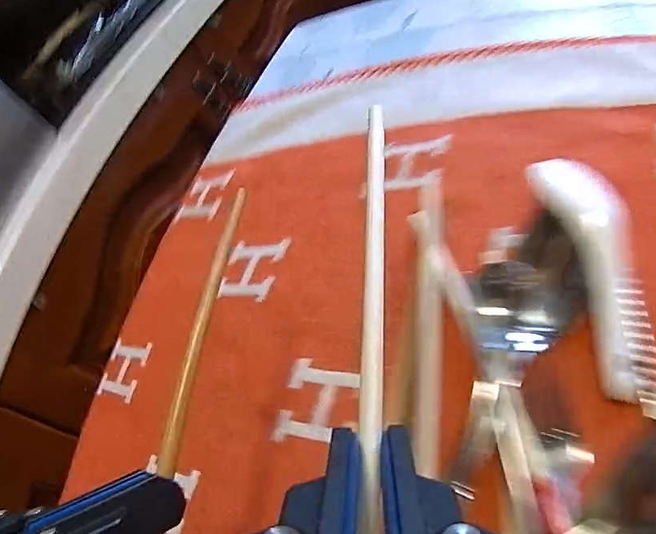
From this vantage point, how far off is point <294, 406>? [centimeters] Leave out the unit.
24.2
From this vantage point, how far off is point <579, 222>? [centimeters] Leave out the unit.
18.8
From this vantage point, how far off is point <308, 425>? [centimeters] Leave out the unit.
23.2
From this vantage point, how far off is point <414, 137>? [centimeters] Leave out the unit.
30.4
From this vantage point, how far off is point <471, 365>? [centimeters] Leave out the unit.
20.6
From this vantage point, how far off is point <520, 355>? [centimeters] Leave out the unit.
19.0
